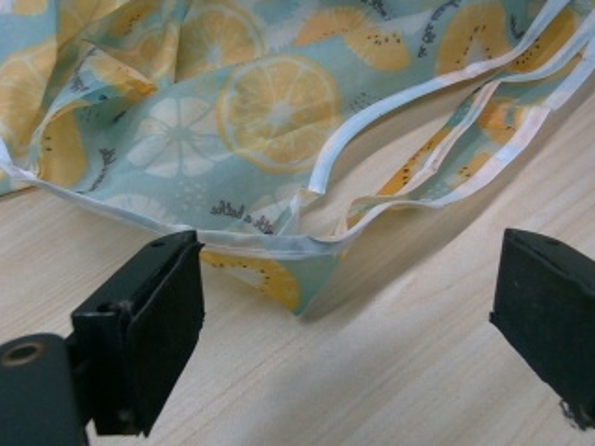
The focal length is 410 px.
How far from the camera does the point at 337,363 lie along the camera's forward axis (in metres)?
0.14

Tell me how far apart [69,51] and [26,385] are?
0.536 feet

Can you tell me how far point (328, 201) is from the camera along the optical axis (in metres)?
0.17

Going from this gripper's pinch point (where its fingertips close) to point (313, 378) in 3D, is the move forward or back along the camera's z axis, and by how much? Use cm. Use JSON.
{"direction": "forward", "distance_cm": 2.3}

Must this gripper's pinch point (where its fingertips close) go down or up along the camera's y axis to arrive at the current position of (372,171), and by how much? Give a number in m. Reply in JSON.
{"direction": "up", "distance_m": 0.030}

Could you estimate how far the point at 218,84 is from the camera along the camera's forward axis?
17.3 centimetres

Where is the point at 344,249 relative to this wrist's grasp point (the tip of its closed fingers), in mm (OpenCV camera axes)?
(0, 1, 19)

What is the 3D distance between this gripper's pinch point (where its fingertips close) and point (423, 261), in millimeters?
51

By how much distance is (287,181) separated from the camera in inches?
6.66

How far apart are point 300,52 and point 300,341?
0.387ft

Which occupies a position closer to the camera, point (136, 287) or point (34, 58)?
point (136, 287)

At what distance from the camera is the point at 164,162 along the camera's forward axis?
0.16m

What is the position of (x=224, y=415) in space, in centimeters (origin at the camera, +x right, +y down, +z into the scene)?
(-2.4, 6.3, 13.4)

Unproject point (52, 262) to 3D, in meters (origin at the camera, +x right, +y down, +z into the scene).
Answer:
(-0.102, 0.017, 0.174)

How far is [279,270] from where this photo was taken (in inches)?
5.18

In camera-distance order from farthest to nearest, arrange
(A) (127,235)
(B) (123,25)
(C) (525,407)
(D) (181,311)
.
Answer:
(B) (123,25) > (A) (127,235) > (C) (525,407) > (D) (181,311)

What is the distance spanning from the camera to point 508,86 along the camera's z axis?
0.18 metres

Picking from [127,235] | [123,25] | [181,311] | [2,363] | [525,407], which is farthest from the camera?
[123,25]

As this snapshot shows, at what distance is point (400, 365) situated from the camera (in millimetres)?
133

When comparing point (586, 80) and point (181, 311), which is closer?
point (181, 311)

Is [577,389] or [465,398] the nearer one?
[577,389]

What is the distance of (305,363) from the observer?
13.8 cm

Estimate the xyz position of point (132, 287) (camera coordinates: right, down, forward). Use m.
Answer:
(-0.029, 0.011, 0.072)

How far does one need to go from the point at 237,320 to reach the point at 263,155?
0.218 feet

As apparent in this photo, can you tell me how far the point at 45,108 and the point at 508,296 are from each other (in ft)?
0.57

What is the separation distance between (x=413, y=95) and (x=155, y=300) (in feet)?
0.48

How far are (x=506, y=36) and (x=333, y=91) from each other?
0.09 m
